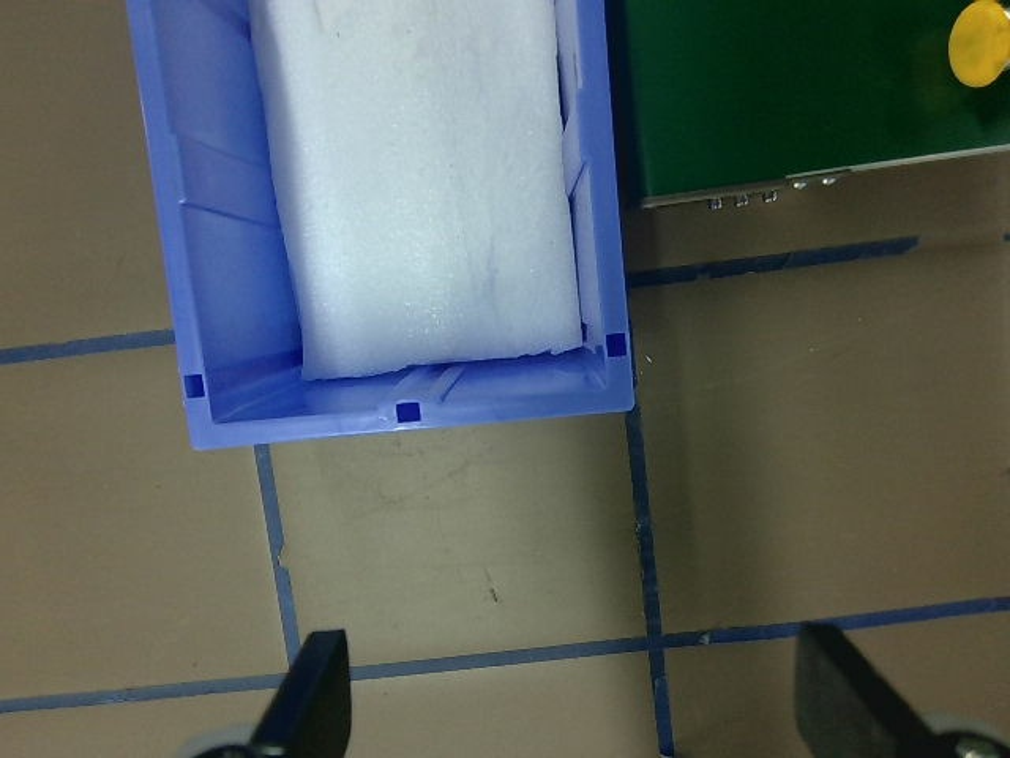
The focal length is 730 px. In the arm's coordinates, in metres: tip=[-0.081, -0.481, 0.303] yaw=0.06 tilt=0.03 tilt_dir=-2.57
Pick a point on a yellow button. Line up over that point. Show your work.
Yellow button: pixel (980, 35)
Spot straight below the gripper: (542, 413)
Offset right in the picture ≈ 0.210 m
Offset up in the picture ≈ 0.199 m
Picture right, in the arm's axes = (cos(yaw), sin(yaw)) = (cos(0.06), sin(0.06)) = (0.998, 0.060)
Picture up, in the arm's axes = (-sin(yaw), cos(yaw)) = (-0.060, 0.998)
Move = offset right × picture right + offset up × picture up = 0.210 × (0.998, 0.060) + 0.199 × (-0.060, 0.998) = (0.198, 0.211) m
Goal = tip + move = (-0.081, -0.481) + (0.198, 0.211) = (0.117, -0.270) m
Distance to move = √(0.198² + 0.211²) = 0.289 m
Already lined up (within 0.02 m)? 0.289 ≥ 0.02, so no
